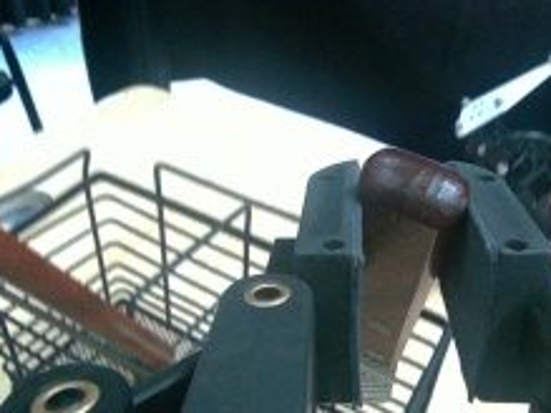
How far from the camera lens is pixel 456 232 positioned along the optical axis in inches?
3.58

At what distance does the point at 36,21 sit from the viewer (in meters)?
2.569

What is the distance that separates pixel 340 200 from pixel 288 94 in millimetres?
1483

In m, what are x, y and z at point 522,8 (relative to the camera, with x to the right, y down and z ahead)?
(0.524, -0.421, 1.090)

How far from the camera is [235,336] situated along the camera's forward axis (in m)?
0.066

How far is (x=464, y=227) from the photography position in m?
0.088

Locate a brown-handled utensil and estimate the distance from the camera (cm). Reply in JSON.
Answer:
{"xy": [408, 192], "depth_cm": 8.9}

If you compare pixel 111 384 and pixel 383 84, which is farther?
pixel 383 84

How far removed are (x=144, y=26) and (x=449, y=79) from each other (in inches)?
30.41

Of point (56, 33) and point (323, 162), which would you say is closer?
point (323, 162)

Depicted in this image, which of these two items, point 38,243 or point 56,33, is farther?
point 56,33

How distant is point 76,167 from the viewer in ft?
1.773

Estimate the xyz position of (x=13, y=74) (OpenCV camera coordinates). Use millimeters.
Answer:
(-505, -260, 1137)

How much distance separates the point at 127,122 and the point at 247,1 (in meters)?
0.986

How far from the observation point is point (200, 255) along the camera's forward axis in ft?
1.483

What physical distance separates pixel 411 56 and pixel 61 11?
1943 mm

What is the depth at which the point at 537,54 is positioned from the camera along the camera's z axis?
111.0 centimetres

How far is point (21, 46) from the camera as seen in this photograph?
2.348 meters
